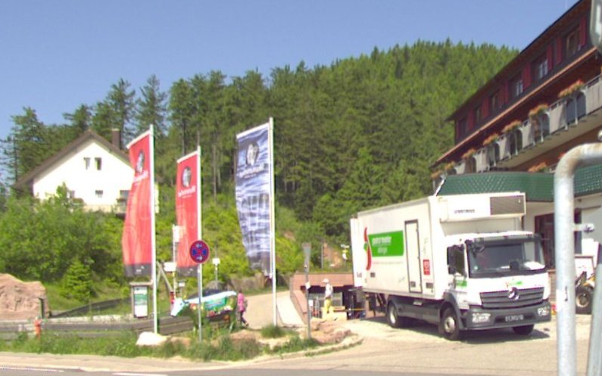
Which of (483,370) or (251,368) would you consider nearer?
(483,370)

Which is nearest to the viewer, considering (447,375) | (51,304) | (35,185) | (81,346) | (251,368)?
(447,375)

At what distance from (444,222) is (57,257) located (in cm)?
2912

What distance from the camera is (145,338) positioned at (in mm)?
20477

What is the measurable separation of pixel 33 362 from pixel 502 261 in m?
13.3

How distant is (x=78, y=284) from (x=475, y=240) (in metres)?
30.1

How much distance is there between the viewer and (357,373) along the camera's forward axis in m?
14.8

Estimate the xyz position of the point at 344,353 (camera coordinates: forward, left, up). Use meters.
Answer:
(18.62, -1.09, -4.03)

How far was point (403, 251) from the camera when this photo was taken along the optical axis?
21.4 m

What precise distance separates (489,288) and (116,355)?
993 centimetres

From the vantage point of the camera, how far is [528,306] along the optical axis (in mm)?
17934

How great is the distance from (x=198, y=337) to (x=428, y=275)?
666 centimetres

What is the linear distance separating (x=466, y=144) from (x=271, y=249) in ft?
110

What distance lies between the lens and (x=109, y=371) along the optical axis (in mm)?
18144

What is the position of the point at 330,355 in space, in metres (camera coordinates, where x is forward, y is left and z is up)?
(18.29, -0.73, -4.01)

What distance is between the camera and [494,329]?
17.7m

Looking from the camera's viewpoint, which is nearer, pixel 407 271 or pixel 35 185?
pixel 407 271

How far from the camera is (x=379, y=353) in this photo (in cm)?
1827

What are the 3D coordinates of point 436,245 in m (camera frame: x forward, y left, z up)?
(19.40, -3.53, -1.44)

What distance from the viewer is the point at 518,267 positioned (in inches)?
711

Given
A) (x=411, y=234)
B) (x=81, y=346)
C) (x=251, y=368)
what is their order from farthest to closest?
1. (x=81, y=346)
2. (x=411, y=234)
3. (x=251, y=368)

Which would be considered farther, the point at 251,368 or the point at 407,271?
the point at 407,271

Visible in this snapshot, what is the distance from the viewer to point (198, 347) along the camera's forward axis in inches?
729
